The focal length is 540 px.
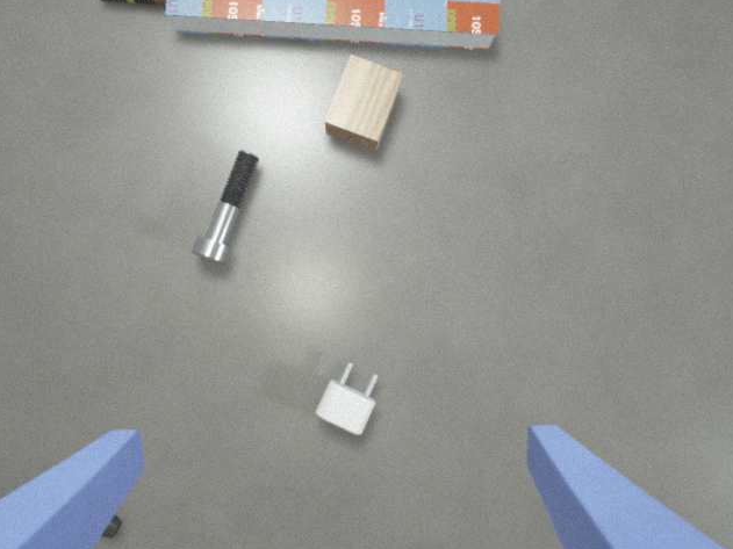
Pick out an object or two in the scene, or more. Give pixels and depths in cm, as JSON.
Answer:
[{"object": "block", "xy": [363, 103], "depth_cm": 37.5}, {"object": "bolt", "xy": [227, 211], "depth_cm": 36.9}, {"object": "plug", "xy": [346, 404], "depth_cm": 35.6}]

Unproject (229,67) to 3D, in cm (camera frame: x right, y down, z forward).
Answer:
(-10.1, -15.3, 39.9)

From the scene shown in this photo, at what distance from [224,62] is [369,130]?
0.12 metres

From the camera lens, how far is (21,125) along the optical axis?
0.39m

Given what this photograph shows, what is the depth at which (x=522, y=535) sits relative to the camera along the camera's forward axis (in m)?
0.38

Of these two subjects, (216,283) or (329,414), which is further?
(216,283)

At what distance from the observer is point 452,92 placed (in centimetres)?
40.5

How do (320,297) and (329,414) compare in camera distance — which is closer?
(329,414)

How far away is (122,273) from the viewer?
381 mm

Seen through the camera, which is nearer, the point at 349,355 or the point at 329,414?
the point at 329,414

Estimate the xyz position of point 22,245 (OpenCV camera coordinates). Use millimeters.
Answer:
(-242, -20, 380)

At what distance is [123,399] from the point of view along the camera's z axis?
0.37 metres

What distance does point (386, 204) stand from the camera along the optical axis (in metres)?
0.40

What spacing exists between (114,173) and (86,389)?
0.503 feet

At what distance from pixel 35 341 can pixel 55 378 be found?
0.096 feet

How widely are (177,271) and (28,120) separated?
15.4 cm

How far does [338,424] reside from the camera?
35.5 cm

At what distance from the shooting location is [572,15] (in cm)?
41.5
